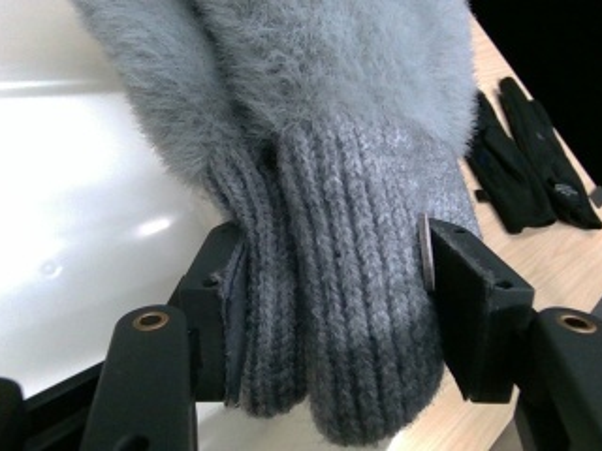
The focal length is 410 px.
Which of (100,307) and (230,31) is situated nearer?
(230,31)

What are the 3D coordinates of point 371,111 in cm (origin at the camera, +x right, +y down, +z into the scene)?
(1.5, -2.5, 8.8)

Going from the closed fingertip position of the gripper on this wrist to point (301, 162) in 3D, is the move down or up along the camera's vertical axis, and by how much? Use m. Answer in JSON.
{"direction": "up", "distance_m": 0.019}

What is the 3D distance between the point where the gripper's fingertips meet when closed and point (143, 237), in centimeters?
15.8

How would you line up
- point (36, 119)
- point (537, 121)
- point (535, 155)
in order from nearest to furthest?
point (36, 119) < point (535, 155) < point (537, 121)

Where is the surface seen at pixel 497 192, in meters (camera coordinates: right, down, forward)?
(0.201, -0.034, 0.416)

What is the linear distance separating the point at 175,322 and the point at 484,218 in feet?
1.29

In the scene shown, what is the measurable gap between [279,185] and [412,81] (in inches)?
1.59

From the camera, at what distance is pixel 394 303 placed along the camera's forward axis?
80mm

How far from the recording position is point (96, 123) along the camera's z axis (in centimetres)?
25.0

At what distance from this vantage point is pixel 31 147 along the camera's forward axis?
0.23 m

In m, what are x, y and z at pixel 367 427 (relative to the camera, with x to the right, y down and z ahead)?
(0.013, 0.039, 0.079)

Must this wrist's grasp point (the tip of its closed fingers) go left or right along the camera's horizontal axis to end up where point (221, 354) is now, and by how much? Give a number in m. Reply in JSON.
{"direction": "left", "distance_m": 0.025}

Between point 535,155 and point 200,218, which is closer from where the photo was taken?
point 200,218

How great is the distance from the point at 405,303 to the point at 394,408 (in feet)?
0.07

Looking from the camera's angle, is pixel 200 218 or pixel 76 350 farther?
pixel 200 218

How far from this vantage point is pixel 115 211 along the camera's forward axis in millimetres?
233

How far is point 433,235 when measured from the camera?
0.09 m

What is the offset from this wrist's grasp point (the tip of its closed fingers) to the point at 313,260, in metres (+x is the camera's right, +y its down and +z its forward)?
(-0.008, 0.001, -0.029)

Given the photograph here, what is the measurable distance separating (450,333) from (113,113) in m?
0.25

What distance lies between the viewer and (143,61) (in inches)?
3.35

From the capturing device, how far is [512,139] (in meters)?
0.50

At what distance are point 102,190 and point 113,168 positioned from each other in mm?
17

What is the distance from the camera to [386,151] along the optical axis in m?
0.09

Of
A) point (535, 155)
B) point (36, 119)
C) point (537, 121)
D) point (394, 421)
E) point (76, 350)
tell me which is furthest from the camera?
point (537, 121)

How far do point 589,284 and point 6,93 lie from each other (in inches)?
21.53

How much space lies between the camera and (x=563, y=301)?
40.7cm
